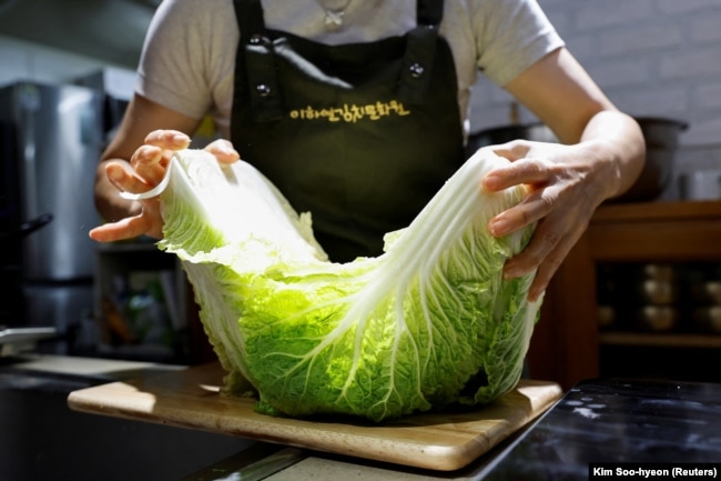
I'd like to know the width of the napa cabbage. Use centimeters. 29.0cm
